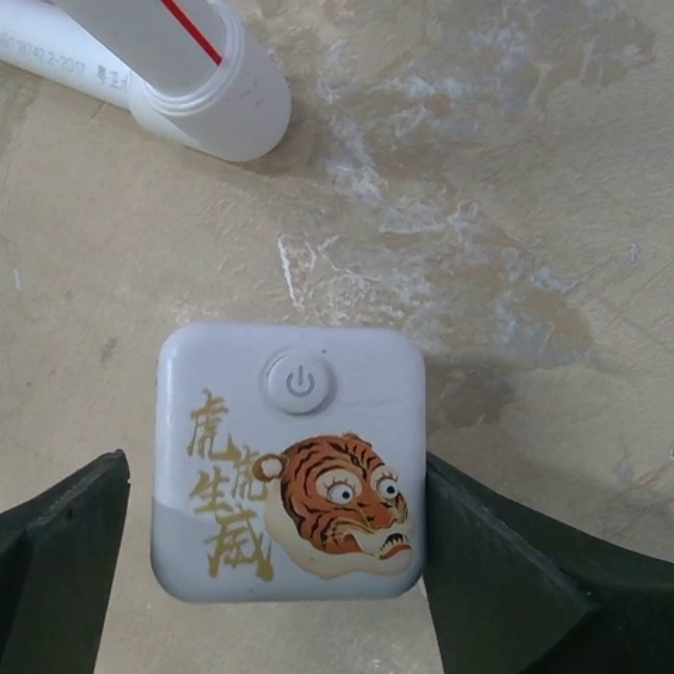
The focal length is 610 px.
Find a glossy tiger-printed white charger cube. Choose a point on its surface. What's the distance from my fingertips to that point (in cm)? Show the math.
Where the fingertips would meet: pixel (267, 454), depth ≈ 14.8 cm
Glossy tiger-printed white charger cube: pixel (291, 403), depth ≈ 12.1 cm
Ahead = object depth - fingertip depth = 12.1 - 14.8 = -2.7 cm
Right of the fingertips ≈ 0.5 cm
Down from the fingertips ≈ -1.5 cm
Total distance = √(ahead² + right² + down²) = √((-2.7)² + 0.5² + (-1.5)²) = 3.1 cm
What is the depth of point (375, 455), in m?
0.123
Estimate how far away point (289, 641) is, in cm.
19.1
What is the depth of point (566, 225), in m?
0.171
